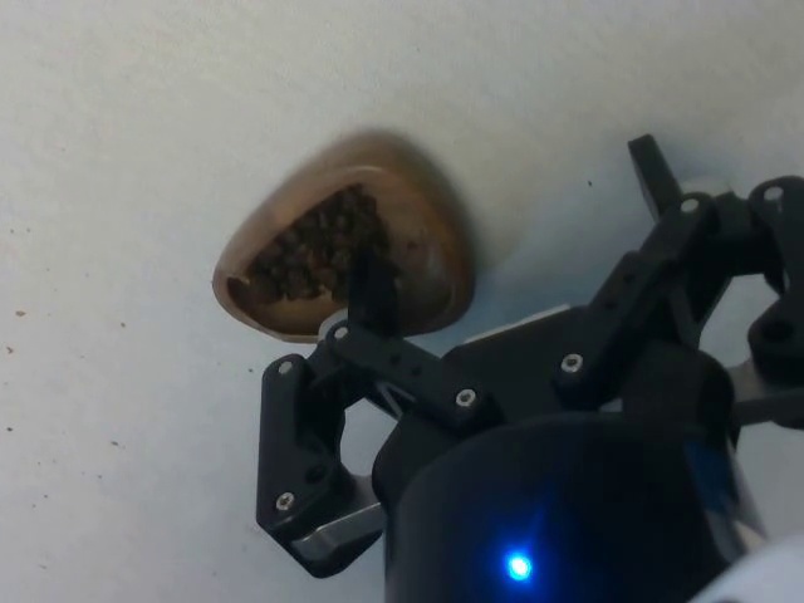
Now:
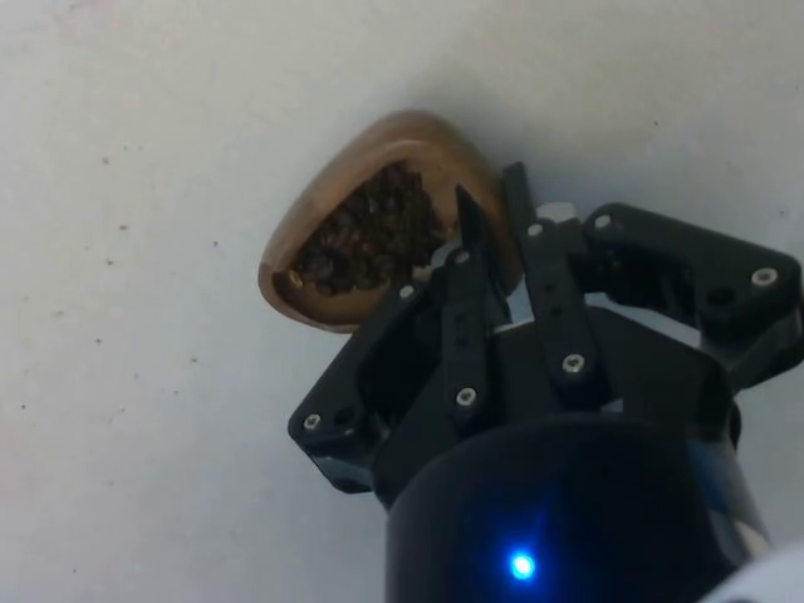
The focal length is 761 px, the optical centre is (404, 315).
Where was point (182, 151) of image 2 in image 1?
[74, 233]
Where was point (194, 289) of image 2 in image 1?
[106, 372]
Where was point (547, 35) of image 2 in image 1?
[462, 99]
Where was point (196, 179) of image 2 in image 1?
[93, 261]
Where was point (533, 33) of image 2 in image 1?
[447, 97]
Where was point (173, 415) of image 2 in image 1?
[101, 498]
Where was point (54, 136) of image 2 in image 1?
out of view
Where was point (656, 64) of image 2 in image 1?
[584, 124]
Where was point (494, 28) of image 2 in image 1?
[404, 93]
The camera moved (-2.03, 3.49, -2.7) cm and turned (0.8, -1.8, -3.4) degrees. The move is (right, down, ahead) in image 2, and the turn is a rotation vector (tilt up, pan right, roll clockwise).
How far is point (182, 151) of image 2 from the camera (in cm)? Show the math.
Match in image 1: (74, 233)
Lens distortion: small
With the camera's turn undone = (74, 233) rotated by (-0.8, 1.8, 3.4) degrees = (108, 226)
Disparity in y = 226 - 151 = 75 px
Pixels from centre = 226 - 315 = -89 px
Depth = (focal length * move down - pixels from centre * move ahead) / disparity = (761 * 3.49 - (-89) * (-2.7)) / 75 = (2655.89 - 240.3) / 75 = 2415.59 / 75 = 32.2 cm
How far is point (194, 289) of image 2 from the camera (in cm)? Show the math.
Match in image 1: (106, 372)
Lens distortion: small
With the camera's turn undone = (106, 372) rotated by (-0.8, 1.8, 3.4) degrees = (130, 365)
Disparity in y = 365 - 289 = 76 px
Pixels from centre = 365 - 315 = 50 px
Depth = (focal length * move down - pixels from centre * move ahead) / disparity = (761 * 3.49 - 50 * (-2.7)) / 76 = (2655.89 - (-135)) / 76 = 2790.89 / 76 = 36.7 cm
